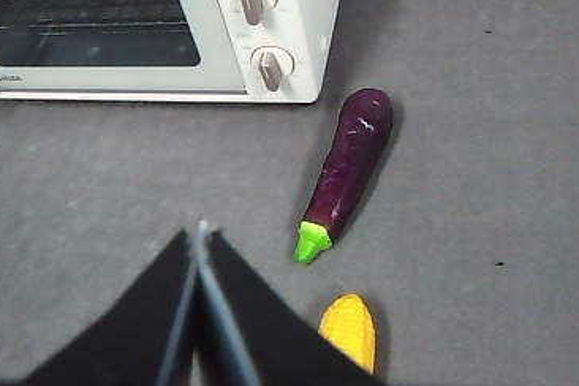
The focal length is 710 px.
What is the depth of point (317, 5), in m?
0.61
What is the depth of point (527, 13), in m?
0.67
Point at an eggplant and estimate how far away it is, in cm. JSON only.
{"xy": [366, 117], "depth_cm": 58.2}
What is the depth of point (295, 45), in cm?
57.8
